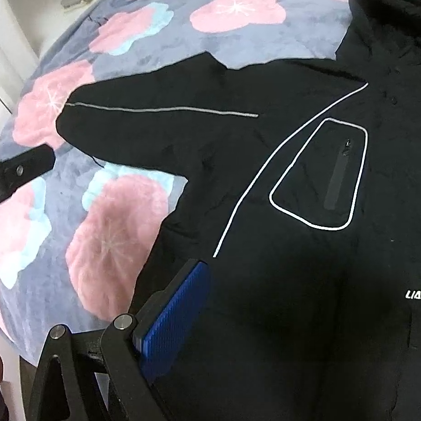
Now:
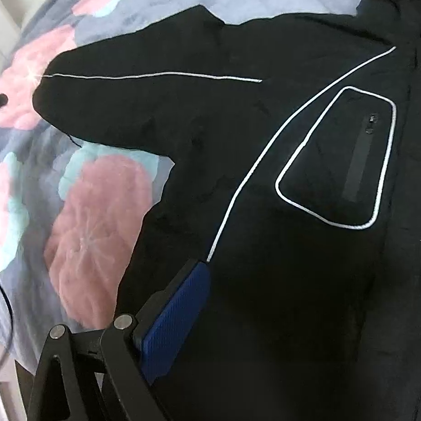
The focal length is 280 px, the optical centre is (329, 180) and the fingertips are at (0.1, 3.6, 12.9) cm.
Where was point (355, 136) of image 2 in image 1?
[334, 157]
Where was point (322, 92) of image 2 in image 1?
[307, 123]
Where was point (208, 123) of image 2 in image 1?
[215, 149]
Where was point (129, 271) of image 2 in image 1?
[146, 269]
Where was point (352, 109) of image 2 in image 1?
[331, 136]
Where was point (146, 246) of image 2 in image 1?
[163, 248]
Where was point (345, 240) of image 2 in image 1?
[325, 240]
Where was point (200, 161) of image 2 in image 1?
[209, 179]
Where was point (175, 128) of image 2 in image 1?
[188, 152]
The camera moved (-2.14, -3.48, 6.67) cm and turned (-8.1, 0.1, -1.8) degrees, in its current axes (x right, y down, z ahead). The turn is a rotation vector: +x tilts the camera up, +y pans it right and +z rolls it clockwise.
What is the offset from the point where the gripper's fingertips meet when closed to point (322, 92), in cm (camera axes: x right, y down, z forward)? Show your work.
Same point in image 1: (307, 123)
Lens distortion: small
Corrected for the turn = (307, 123) rotated by (8.1, -0.1, 1.8) degrees = (308, 80)
Disparity in x = 308 − 322 = -14 px
Pixels from centre = 308 − 329 = -21 px
Depth = (focal length × move right − pixels from centre × move ahead) / disparity = (280 × (-2.14) − (-21) × 6.67) / (-14) = (-599.2 − (-140.07)) / (-14) = -459.13 / (-14) = 32.8 cm
Right of the camera ≈ -0.9 cm
Down from the camera ≈ -10.6 cm
From the fingertips = (right, down, depth) − fingertips = (-0.9, -10.6, 32.8) − (0.1, 3.6, 12.9) = (-1.0, -14.2, 19.9) cm
Between the fingers? no
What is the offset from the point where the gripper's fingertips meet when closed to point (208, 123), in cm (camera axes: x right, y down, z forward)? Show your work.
Same point in image 1: (215, 149)
Lens distortion: too large to triangulate
Estimated depth ≈ 28.4 cm
Right of the camera ≈ -13.4 cm
Down from the camera ≈ -6.2 cm
From the fingertips = (right, down, depth) − fingertips = (-13.4, -6.2, 28.4) − (0.1, 3.6, 12.9) = (-13.5, -9.8, 15.5) cm
Between the fingers? no
